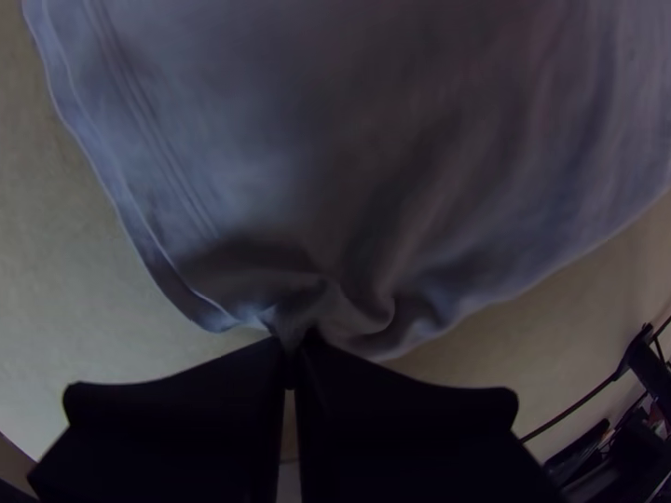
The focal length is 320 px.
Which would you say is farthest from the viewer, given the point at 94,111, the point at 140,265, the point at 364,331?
the point at 364,331

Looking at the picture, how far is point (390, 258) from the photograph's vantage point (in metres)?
0.103

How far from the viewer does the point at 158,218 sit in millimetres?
86

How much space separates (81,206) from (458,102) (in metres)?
0.125

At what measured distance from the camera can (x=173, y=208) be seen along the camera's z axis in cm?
8.6

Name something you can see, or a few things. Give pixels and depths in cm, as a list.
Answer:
- double-stitched hem [162,149]: 7.7 cm

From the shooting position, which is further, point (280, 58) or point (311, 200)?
point (311, 200)

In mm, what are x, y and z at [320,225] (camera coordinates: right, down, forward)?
(-5, -8, 97)

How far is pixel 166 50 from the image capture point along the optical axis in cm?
6.5

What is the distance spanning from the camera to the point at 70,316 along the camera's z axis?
0.100 m

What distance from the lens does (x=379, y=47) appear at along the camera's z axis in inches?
2.91

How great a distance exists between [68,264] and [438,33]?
0.147 meters

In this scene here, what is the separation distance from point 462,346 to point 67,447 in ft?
0.471

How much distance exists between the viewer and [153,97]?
7.0cm

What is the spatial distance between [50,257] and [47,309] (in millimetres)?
30

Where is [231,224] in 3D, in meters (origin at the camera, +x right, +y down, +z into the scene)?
(-0.030, -0.008, 0.092)

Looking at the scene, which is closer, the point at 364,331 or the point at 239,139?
the point at 239,139

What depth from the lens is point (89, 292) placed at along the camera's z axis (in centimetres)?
9.6
